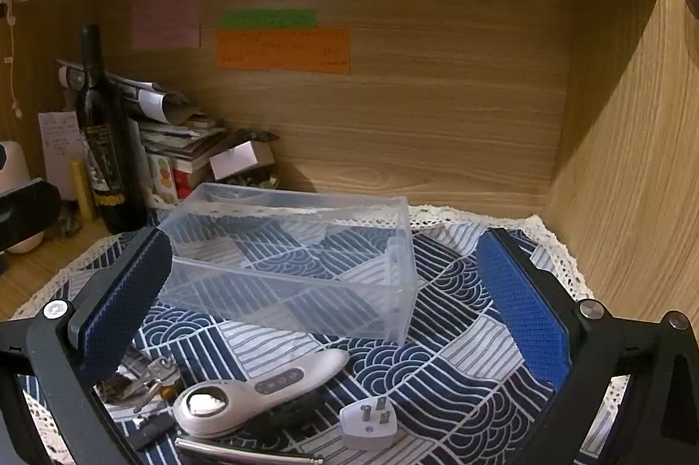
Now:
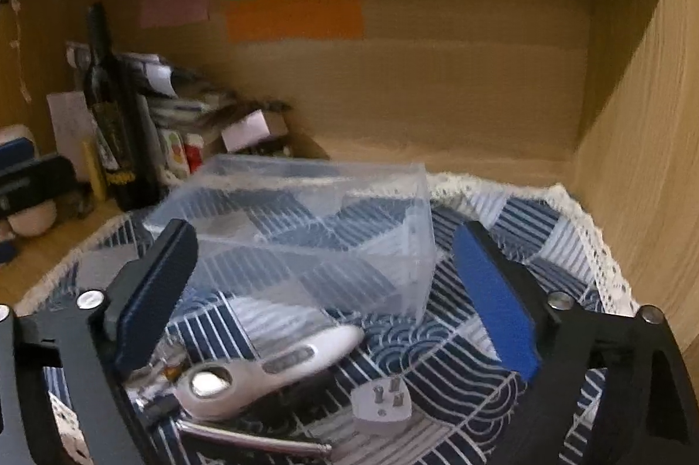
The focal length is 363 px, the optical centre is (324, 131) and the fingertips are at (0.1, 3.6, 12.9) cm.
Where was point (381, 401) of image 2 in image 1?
[368, 418]
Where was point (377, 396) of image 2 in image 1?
[365, 414]
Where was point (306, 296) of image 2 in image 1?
[293, 321]
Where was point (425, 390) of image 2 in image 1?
[408, 409]
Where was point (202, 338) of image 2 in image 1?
[194, 360]
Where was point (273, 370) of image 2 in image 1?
[265, 390]
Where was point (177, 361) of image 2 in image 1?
[171, 381]
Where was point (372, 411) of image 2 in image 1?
[359, 428]
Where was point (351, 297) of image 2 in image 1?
[336, 322]
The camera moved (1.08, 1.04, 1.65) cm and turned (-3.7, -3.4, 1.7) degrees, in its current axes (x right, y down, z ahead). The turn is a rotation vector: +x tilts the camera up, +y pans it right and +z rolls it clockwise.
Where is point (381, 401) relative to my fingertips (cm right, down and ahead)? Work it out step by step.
In image 1: (368, 418)
Lens distortion: too large to triangulate
Depth ≈ 18.3 cm
Right of the camera ≈ 3.7 cm
Down from the camera ≈ 17.3 cm
From the fingertips = (right, down, depth) − fingertips = (3.7, 17.3, 18.3) − (0.1, 3.6, 12.9) = (3.6, 13.7, 5.4) cm
If I closed now, would that point be between the fingertips? no
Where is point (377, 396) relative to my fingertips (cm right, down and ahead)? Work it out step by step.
In image 1: (365, 414)
Lens distortion: too large to triangulate
Depth ≈ 18.7 cm
Right of the camera ≈ 3.5 cm
Down from the camera ≈ 17.2 cm
From the fingertips = (right, down, depth) − fingertips = (3.5, 17.2, 18.7) − (0.1, 3.6, 12.9) = (3.4, 13.6, 5.8) cm
If I closed now, would that point be between the fingertips? no
